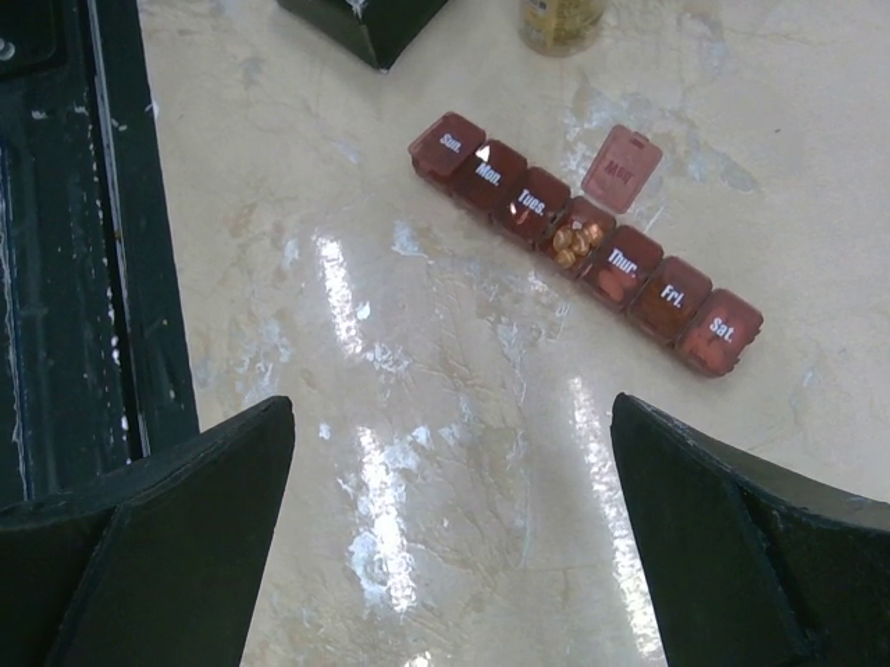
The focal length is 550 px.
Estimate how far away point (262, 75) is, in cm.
35.0
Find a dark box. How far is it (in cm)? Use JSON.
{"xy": [376, 28], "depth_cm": 30.7}
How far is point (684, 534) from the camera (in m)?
0.102
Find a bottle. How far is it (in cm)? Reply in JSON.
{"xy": [558, 27], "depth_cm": 30.5}
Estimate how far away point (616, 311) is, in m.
0.279
